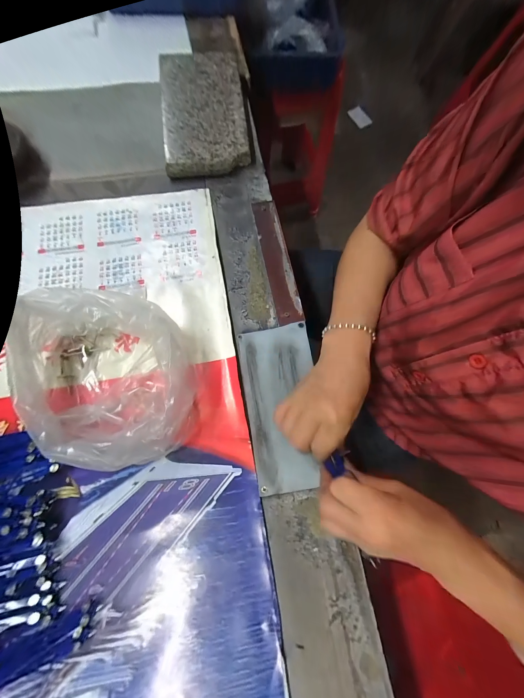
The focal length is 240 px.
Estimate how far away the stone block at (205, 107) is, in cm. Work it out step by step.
Endpoints: (204, 52), (204, 177)
Real size ≈ 20.9 cm
Size in the image = 177 - 52 = 125 px
Depth = focal length × real size / size in the image = 240 × 20.9 / 125 = 40.1 cm
